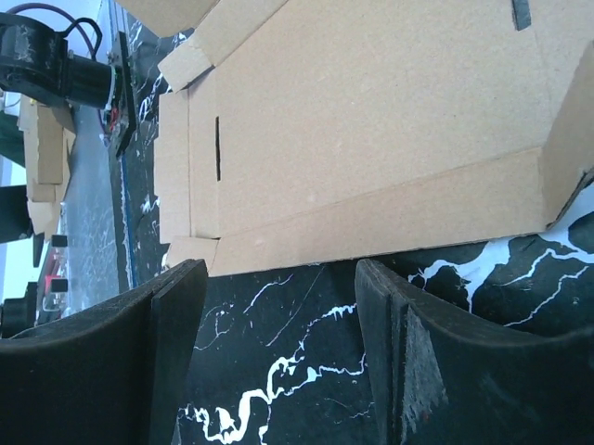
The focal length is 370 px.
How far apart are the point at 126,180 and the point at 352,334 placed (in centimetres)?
40.2

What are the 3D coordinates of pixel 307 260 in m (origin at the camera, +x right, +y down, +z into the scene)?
(0.005, 0.018, 0.186)

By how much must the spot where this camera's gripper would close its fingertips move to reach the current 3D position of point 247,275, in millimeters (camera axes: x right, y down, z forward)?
(-24, 15, 83)

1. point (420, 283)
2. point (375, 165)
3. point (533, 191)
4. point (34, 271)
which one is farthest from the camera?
point (34, 271)

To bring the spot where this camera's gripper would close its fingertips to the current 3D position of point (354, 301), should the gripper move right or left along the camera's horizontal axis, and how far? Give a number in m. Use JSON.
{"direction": "right", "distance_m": 0.033}

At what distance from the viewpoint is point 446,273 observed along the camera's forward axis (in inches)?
5.22

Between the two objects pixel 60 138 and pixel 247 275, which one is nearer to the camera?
pixel 247 275

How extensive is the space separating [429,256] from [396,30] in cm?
9.9

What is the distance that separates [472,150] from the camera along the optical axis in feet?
0.420

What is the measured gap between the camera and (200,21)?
258mm

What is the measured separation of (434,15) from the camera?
0.471 ft

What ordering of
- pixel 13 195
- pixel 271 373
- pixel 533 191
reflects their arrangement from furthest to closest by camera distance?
pixel 13 195, pixel 271 373, pixel 533 191

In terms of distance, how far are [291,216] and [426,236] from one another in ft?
0.269

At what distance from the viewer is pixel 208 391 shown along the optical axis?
26.0 centimetres

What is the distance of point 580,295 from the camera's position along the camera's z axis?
102 mm

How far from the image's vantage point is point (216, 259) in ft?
0.831

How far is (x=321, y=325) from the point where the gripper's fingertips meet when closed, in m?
0.048

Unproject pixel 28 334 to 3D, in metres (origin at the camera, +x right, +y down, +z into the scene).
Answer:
(-0.057, 0.023, 0.076)

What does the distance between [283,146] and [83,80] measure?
399 millimetres

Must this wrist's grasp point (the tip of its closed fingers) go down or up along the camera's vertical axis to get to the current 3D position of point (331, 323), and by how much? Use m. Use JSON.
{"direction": "down", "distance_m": 0.030}

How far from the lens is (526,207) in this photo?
0.113 m

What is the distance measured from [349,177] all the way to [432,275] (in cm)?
6.0

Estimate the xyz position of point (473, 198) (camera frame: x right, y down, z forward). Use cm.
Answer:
(6.1, -0.9, 12.6)

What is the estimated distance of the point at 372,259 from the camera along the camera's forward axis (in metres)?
0.159

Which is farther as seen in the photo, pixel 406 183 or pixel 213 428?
pixel 213 428

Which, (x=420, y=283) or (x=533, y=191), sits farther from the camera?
(x=420, y=283)

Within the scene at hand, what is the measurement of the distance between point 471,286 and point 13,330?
1.139m
